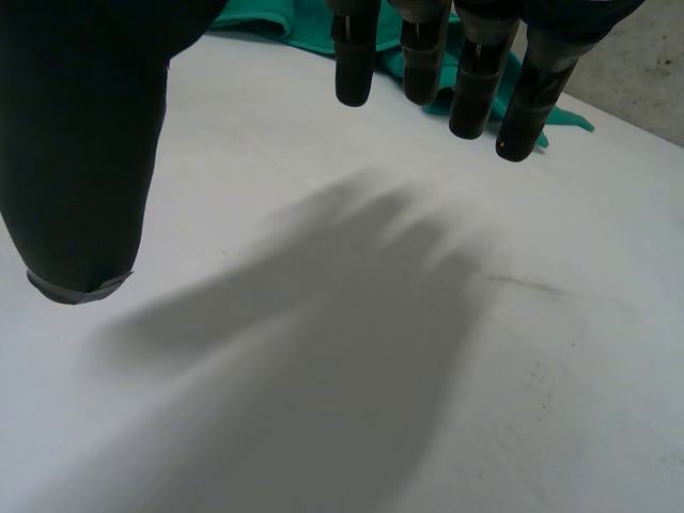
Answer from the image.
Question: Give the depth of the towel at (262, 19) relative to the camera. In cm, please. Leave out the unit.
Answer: 37.5

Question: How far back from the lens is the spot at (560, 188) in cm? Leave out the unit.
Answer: 29.8

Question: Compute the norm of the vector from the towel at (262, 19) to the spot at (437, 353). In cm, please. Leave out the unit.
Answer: 34.7

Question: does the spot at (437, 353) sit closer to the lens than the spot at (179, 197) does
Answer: Yes.

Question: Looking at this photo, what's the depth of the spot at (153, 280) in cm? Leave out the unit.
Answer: 14.4

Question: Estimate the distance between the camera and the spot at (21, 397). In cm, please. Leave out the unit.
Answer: 10.7

